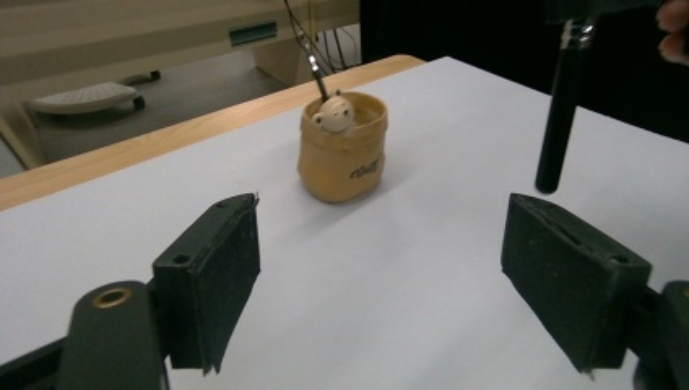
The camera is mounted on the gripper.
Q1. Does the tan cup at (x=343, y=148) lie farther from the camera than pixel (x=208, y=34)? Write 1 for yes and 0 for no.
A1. 0

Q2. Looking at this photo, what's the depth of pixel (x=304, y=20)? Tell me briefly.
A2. Maybe 1.5 meters.

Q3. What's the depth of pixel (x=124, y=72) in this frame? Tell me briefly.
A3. Looks like 1.3 meters.

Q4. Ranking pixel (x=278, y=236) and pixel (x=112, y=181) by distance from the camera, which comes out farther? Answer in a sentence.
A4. It would be pixel (x=112, y=181).

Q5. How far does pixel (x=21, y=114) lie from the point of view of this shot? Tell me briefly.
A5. Roughly 1.4 meters.

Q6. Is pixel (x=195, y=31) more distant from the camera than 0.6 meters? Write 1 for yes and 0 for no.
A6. 1

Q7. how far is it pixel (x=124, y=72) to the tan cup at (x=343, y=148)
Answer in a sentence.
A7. They're about 1.3 meters apart.

